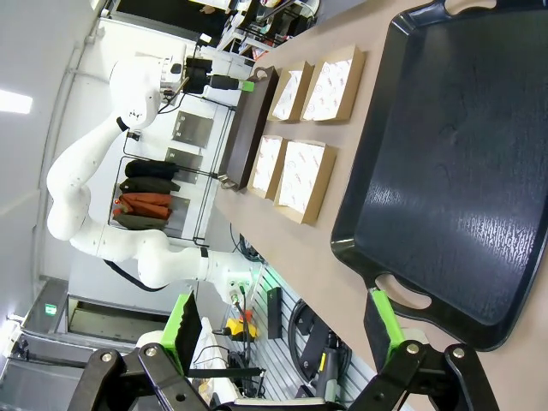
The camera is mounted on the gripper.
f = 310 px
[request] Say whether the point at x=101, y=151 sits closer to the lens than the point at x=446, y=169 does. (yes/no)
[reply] no
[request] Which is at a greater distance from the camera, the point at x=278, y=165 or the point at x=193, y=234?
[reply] the point at x=193, y=234
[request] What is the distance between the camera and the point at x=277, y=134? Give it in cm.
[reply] ~77cm
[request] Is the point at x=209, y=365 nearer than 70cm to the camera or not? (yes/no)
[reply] no
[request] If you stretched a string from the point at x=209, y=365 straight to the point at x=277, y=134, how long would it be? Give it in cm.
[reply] ~85cm
